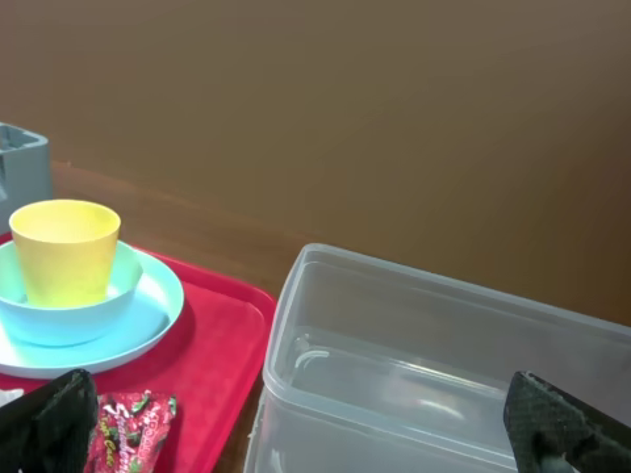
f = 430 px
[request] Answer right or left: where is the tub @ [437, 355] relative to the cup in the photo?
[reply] Right
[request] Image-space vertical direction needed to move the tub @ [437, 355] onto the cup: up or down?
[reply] Up
